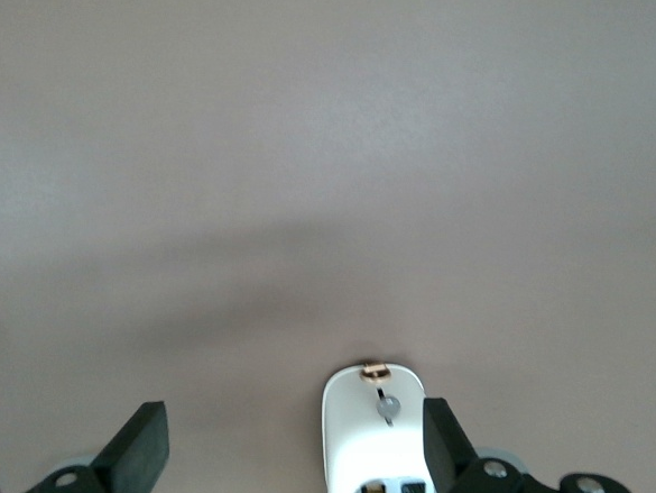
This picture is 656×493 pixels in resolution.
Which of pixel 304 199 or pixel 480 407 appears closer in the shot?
pixel 304 199

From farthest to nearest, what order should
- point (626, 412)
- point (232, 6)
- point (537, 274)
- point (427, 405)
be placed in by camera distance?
point (626, 412)
point (537, 274)
point (232, 6)
point (427, 405)

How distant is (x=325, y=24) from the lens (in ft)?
1.667

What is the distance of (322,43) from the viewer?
0.512m

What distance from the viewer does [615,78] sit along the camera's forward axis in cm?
52.2

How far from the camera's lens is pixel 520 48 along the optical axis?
515 mm

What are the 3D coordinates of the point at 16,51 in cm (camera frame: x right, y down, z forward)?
(-37.1, -23.2, 51.0)

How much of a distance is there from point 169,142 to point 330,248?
23.9cm

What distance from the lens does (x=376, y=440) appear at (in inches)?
16.77

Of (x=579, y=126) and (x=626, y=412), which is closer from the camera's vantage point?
(x=579, y=126)

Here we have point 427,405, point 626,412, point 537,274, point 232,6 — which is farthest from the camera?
point 626,412

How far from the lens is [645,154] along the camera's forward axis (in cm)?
53.9

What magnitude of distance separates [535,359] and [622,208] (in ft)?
0.744

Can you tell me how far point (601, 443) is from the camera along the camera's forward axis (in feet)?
2.019

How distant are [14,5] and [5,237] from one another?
0.279 meters

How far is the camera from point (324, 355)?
0.586m

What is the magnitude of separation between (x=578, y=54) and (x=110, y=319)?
0.676 meters

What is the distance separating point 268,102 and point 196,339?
321mm

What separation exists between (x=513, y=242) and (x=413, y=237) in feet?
0.425

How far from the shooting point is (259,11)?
0.505m

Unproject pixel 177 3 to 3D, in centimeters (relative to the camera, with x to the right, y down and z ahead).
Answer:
(-17.5, -28.3, 50.2)

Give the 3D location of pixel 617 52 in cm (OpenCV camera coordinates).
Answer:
(34.5, -23.1, 51.6)

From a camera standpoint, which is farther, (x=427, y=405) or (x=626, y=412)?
(x=626, y=412)
